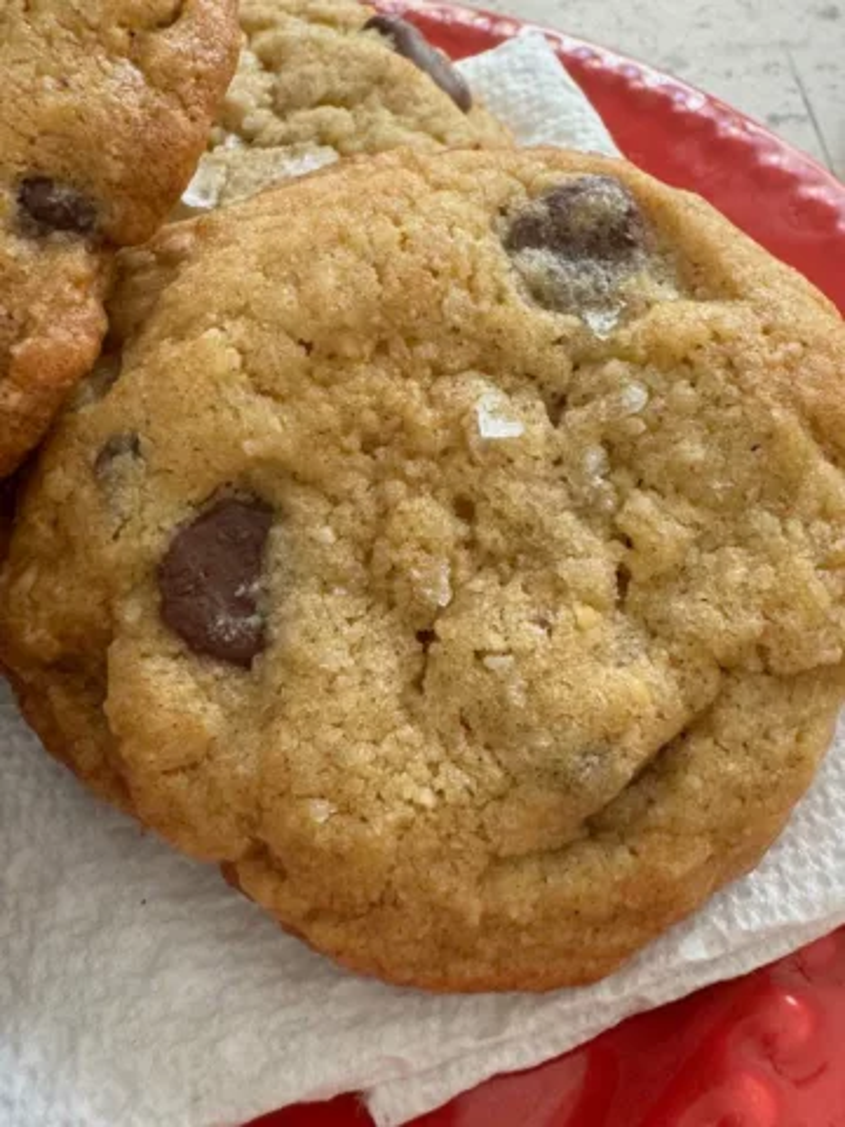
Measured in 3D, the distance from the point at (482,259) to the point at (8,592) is 5.3 centimeters.
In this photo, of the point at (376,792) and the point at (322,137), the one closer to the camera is the point at (376,792).
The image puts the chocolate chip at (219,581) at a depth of 19.7 centimeters.
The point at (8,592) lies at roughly 20.3 centimeters from the camera.
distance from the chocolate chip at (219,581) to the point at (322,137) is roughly 5.9 centimeters
